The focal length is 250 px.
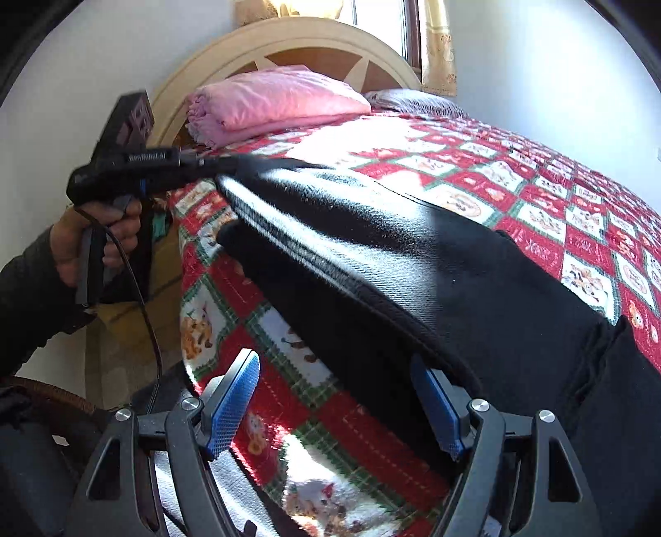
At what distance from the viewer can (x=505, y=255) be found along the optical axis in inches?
6.08

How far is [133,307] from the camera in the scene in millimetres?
606

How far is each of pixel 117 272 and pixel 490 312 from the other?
1.093 ft

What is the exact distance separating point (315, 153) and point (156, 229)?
0.57m

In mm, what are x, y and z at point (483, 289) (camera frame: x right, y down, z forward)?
(96, 3, 142)

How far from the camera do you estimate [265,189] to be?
20.7cm

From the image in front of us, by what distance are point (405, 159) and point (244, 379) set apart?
38.0 cm

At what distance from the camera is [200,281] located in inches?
9.33

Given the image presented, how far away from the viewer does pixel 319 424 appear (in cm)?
12.6

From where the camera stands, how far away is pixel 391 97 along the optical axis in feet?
3.18

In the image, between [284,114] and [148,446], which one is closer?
[148,446]

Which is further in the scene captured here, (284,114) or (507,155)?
(284,114)

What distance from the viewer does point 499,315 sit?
0.420ft

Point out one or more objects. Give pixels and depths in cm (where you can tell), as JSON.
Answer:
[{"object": "red patchwork bedspread", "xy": [537, 186], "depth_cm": 33.1}, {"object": "pink folded quilt", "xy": [281, 101], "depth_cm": 56.3}, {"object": "black fabric pants", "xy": [433, 264], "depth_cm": 15.9}, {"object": "arched wooden headboard", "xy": [231, 54]}]

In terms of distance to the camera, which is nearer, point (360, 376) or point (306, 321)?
point (360, 376)

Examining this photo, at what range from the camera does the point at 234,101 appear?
19.80 inches

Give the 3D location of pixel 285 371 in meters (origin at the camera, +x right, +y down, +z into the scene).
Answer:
(-0.030, 0.055, 0.152)

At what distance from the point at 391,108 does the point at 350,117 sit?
39.3cm
